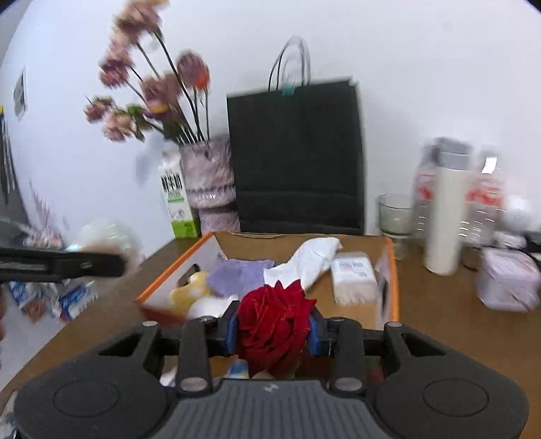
Question: How far away does pixel (197, 310) sit from the point where this was shot?
Answer: Approx. 0.324 m

Question: which is deeper pixel (299, 267) or pixel (395, 294)
Answer: Pixel (299, 267)

Question: Depth reading at pixel (264, 269)?
Answer: Approx. 0.453 m

Question: Pixel (306, 65) or pixel (48, 294), farther from camera?
Answer: Pixel (48, 294)

Question: How far back from the lens is pixel (393, 263)?
Answer: Approx. 0.326 m

Question: Based on this photo, what's the distance between pixel (395, 294) and pixel (48, 294)?
Answer: Approx. 1.943 m

